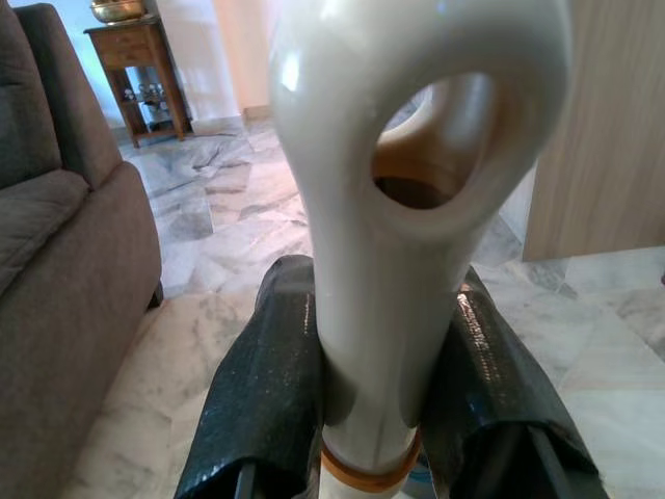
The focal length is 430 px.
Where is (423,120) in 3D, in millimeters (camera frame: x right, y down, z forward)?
(13, -19, 64)

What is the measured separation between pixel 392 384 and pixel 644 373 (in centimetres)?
110.7

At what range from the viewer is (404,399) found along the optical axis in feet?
0.227

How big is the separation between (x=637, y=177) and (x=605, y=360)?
0.511 metres

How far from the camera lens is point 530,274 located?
4.031ft

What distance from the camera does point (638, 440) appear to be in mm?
814

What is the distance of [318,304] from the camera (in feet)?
0.209

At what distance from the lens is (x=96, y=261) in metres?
0.917

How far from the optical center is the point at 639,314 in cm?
105.6

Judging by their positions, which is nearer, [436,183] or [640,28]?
[436,183]

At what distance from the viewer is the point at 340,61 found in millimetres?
48

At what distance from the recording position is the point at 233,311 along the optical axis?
124.9 cm

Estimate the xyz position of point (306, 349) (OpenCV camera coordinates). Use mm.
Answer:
(-5, 16, 65)

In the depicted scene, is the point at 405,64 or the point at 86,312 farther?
the point at 86,312

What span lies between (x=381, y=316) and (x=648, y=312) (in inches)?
50.28

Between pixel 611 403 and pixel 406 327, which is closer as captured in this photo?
pixel 406 327

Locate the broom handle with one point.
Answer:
(400, 209)

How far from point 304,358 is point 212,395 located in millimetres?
15
